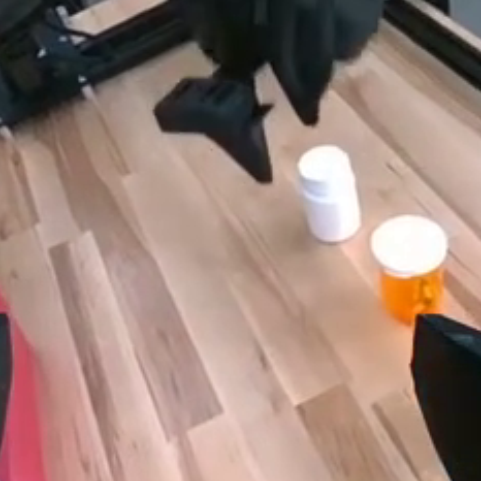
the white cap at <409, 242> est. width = 5 cm
